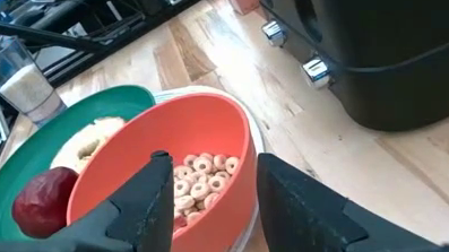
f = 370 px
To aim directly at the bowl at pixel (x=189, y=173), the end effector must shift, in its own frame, down.
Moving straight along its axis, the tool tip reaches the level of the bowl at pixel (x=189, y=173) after 6.4 in.
